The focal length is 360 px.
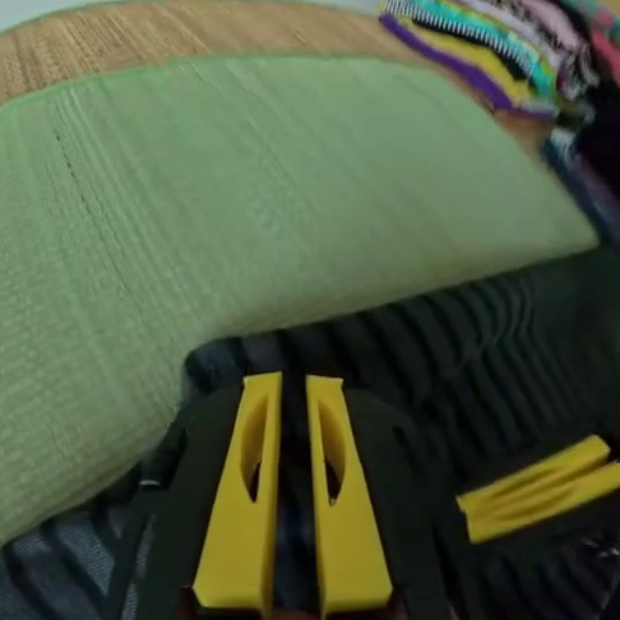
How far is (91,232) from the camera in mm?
217

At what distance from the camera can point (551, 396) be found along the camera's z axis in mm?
255

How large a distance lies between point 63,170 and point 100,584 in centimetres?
27.9

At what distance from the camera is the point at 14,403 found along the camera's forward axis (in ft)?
0.501

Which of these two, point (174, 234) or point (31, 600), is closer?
point (31, 600)

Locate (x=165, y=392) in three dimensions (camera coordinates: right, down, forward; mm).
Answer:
(-81, 43, 187)

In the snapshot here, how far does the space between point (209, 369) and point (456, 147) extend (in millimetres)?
462

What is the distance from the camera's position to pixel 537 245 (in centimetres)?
43.2

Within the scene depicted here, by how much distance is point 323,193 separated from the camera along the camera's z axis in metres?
0.309

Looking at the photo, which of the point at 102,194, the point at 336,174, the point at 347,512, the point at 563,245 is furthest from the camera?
the point at 563,245

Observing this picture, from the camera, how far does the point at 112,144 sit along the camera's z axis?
260mm

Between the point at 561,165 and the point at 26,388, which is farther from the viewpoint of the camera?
the point at 561,165

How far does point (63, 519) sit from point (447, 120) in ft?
2.045

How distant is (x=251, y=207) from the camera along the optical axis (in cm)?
27.3

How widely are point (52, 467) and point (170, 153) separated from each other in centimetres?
24.5

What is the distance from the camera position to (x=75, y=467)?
150 mm

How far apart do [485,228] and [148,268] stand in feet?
1.157

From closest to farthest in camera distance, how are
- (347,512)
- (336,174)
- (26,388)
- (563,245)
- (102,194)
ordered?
(347,512), (26,388), (102,194), (336,174), (563,245)

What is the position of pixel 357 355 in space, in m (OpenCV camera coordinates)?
(0.027, 0.024, 0.197)

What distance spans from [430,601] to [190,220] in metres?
0.255

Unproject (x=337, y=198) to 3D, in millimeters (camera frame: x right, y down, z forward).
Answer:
(24, -98, 313)

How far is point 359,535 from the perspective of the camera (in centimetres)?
6.5

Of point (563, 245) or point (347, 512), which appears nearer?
point (347, 512)
